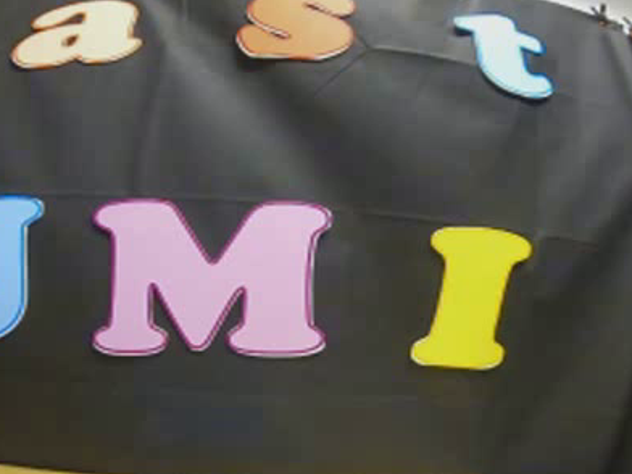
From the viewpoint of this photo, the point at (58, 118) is 71.2 centimeters away.
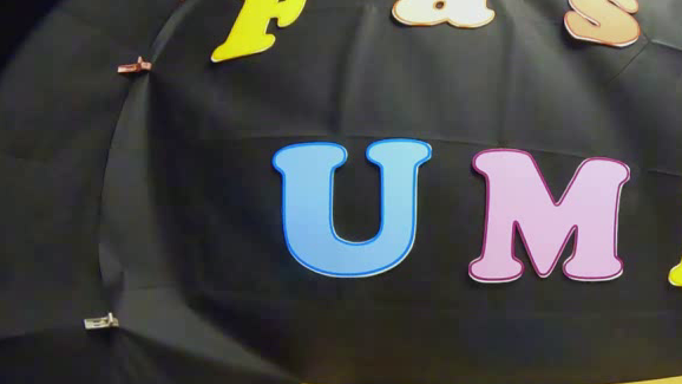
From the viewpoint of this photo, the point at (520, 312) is 70.1 centimeters away.
